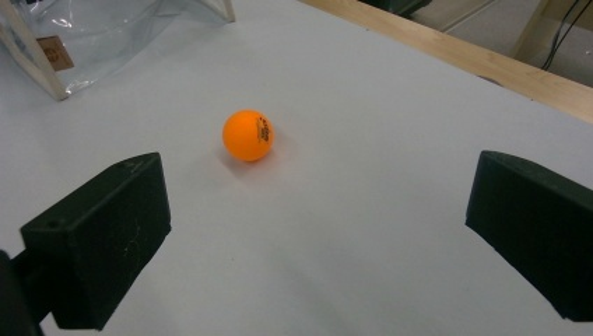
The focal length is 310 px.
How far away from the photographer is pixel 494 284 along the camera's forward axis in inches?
7.27

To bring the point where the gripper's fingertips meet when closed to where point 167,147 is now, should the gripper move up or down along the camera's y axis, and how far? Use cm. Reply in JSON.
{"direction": "up", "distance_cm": 2.4}

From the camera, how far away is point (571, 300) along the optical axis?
0.063 m

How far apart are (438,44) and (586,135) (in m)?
0.192

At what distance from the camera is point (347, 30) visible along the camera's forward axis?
386 millimetres

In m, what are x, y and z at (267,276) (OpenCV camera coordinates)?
(-0.018, 0.069, 0.192)

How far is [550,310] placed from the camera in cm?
17.5

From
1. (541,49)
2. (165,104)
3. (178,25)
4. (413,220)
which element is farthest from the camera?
(541,49)

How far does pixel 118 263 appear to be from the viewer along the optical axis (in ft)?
0.218

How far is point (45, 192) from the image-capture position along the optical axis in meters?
0.235

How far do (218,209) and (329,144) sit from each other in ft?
0.350

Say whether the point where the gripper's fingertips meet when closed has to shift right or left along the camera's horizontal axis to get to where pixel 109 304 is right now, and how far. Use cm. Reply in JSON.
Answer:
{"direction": "left", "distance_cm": 4.8}

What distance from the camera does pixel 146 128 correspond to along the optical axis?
28.0cm

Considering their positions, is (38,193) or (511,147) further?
(511,147)

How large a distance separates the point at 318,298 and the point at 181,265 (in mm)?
90

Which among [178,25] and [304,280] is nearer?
[304,280]

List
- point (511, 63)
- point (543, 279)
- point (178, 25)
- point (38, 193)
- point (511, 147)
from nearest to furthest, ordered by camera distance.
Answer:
1. point (543, 279)
2. point (38, 193)
3. point (511, 147)
4. point (511, 63)
5. point (178, 25)

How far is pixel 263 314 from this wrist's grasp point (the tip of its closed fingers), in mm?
106

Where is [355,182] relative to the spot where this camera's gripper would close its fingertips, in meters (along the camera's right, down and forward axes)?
(0.038, 0.005, 0.124)

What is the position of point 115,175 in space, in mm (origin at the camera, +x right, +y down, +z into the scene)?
(-44, 2, 74)

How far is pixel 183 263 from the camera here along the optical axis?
198 millimetres

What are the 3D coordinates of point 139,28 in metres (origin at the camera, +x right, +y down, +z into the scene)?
(-0.208, -0.185, 0.401)

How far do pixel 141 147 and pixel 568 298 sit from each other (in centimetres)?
28.1

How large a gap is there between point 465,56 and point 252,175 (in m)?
0.306

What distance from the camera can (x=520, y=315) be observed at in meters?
0.173

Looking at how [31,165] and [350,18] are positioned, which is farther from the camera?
[350,18]

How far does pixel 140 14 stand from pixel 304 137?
0.338 m
